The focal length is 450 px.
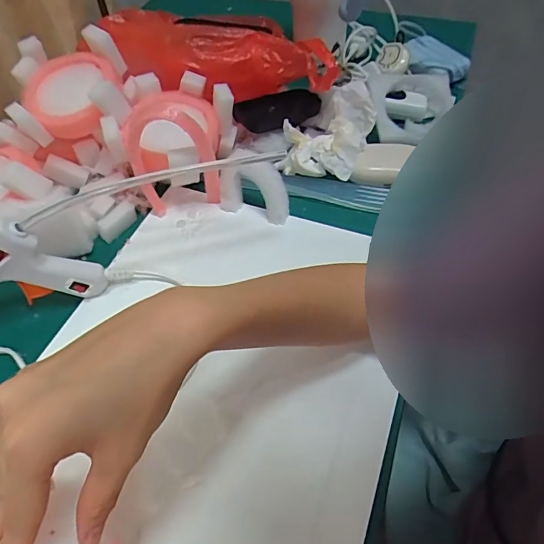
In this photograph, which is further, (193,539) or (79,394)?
(193,539)

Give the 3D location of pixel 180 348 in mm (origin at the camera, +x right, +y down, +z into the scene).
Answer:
(-39, 32, 195)

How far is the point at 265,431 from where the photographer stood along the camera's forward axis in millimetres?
356

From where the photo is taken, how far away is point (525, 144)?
1.088 metres

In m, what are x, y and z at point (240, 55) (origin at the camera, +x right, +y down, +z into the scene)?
(-0.037, -0.257, 0.527)

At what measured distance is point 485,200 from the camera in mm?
1233

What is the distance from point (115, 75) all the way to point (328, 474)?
45.1 cm

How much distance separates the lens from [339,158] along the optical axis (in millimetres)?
506

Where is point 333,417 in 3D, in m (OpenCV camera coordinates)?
(0.049, 0.114, 0.361)

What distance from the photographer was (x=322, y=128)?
56.3cm

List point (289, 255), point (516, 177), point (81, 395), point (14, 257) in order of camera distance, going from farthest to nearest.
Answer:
point (516, 177), point (289, 255), point (14, 257), point (81, 395)

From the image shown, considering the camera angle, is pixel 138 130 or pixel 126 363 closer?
pixel 126 363

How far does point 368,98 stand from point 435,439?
15.75 inches

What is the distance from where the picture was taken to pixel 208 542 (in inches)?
12.40

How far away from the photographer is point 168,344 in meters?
0.193

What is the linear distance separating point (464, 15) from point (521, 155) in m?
0.391

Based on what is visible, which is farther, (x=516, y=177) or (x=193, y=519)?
(x=516, y=177)

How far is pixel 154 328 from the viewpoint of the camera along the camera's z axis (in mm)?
196

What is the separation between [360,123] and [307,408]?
0.350 metres

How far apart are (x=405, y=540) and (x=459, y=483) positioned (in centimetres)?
7.9

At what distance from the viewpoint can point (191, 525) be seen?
0.320m

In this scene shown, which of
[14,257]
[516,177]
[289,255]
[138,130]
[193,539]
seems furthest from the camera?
[516,177]

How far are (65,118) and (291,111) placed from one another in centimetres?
25.7
